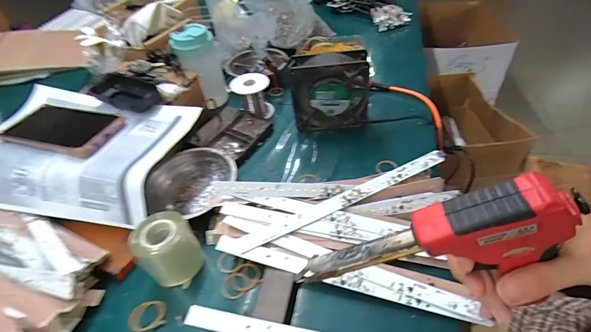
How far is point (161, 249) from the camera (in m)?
0.325
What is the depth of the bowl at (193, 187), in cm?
44.7
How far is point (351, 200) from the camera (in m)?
0.383
